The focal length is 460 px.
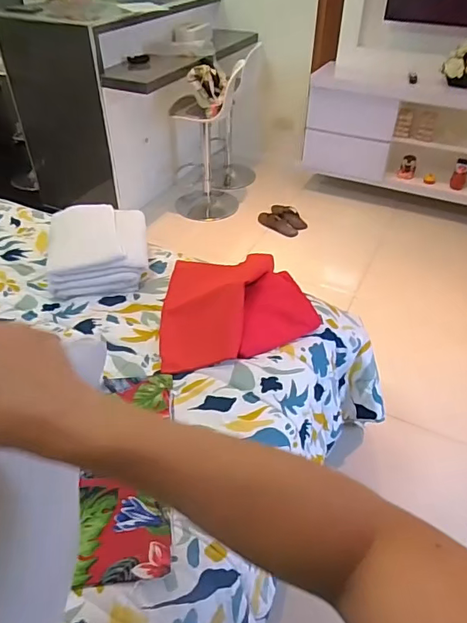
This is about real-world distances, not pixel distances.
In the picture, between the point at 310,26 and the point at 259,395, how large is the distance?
2310mm

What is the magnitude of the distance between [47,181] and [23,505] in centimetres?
241.5

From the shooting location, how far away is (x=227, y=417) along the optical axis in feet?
2.921

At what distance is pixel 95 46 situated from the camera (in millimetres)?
1907

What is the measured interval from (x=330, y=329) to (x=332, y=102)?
1938 millimetres

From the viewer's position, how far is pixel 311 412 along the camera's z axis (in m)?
1.007

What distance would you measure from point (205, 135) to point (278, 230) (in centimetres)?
62.9

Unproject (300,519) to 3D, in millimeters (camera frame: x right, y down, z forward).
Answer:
(39, 120, 268)

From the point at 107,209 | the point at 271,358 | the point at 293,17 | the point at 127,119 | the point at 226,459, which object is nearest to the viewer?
the point at 226,459

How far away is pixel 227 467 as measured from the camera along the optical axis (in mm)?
275

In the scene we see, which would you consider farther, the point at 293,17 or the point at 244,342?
the point at 293,17

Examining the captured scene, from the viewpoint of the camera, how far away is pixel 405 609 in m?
0.229

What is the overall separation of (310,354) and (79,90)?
1723mm

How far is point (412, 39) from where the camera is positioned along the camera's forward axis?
2.254 m

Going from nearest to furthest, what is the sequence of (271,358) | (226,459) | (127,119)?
(226,459) → (271,358) → (127,119)

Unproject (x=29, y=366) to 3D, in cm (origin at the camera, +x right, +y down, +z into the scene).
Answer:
(-12.4, 3.3, 28.2)

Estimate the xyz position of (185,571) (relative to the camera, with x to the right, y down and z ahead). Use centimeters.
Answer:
(-7.3, 39.6, 70.7)

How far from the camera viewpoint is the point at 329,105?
2617mm

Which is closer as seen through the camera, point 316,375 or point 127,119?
point 316,375

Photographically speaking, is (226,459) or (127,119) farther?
(127,119)

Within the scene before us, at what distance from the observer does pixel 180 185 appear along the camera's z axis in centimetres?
267.2

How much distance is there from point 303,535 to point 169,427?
3.93 inches

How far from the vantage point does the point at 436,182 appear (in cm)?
256.1
